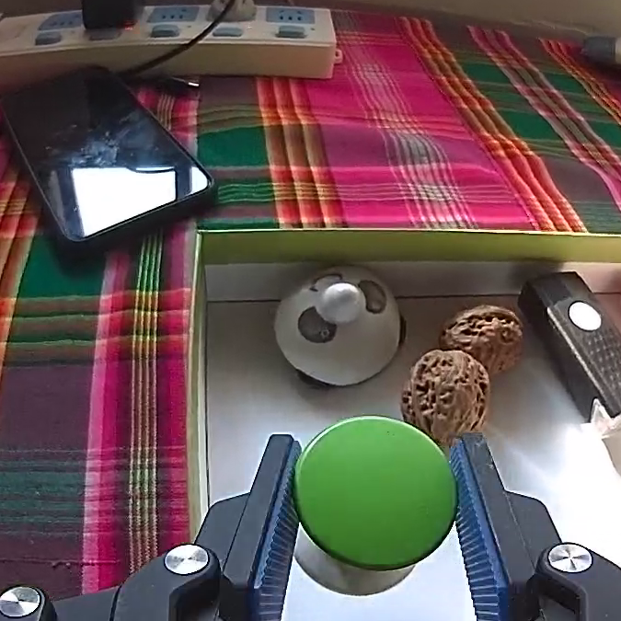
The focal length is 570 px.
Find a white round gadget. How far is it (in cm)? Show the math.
Pixel: (339, 326)
Endpoints: (283, 356), (395, 300)
Size in the image = sqrt((395 - 283)^2 + (356 - 300)^2) = 125 px
Actual size: about 4.3 cm
Depth = focal length * actual size / size in the image = 570 * 4.3 / 125 = 19.6 cm
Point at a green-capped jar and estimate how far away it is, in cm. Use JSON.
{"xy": [376, 491], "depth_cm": 10.6}
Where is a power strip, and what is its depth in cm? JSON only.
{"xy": [155, 40], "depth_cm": 30.7}
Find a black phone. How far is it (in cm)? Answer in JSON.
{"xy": [105, 165], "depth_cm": 24.0}
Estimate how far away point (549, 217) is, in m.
0.282
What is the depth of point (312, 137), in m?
0.289
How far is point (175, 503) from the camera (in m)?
0.155
